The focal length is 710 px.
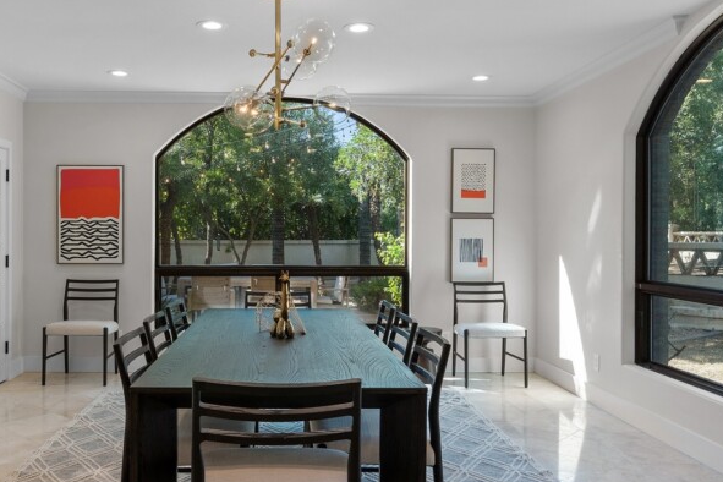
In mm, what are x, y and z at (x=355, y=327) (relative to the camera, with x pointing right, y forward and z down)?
(-47, 3828, 464)

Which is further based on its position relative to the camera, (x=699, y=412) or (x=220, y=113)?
(x=220, y=113)

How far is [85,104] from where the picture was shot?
5.95 meters

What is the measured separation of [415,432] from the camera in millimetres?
2342

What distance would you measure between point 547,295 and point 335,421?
3.42m

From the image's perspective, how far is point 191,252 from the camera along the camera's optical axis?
6229 mm

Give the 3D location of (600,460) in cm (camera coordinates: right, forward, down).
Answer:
(127, 397, 119)

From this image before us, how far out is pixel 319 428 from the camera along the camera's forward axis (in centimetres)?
331

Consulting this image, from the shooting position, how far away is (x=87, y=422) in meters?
4.37

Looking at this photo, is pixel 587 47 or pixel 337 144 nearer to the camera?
pixel 587 47

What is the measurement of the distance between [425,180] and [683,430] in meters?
2.96

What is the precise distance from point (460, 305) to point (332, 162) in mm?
1701

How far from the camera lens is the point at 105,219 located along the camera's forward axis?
5934 millimetres

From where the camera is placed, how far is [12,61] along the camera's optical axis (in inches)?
190

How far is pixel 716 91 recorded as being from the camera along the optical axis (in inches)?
163

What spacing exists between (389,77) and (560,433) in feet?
9.27

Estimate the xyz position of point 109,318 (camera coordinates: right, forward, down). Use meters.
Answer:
(-2.18, 5.93, 0.67)

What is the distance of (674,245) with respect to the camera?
14.6 feet

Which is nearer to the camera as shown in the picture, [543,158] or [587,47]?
[587,47]

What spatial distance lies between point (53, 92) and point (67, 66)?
3.17 feet

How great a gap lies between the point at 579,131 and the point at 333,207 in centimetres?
214
